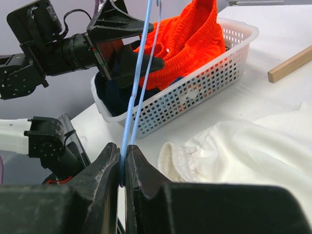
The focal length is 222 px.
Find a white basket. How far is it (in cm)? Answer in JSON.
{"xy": [202, 82], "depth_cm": 44.2}
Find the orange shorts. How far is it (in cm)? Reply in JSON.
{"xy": [190, 36], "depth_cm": 45.0}
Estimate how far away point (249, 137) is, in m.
0.341
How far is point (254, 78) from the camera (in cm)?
47.8
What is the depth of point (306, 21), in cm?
53.4
